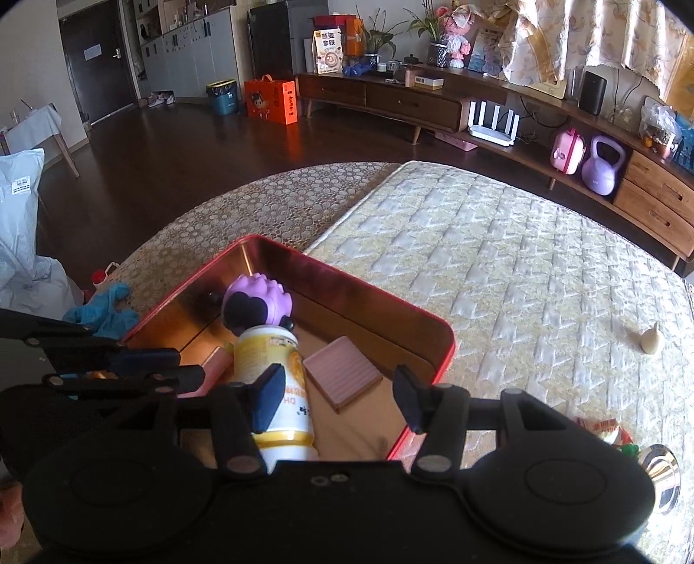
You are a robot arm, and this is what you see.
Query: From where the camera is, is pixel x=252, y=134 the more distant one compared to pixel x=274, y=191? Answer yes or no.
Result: yes
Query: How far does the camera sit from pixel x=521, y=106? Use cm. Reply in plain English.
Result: Maybe 130.3 cm.
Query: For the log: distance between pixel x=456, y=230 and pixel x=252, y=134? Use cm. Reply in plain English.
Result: They're about 199.5 cm apart.
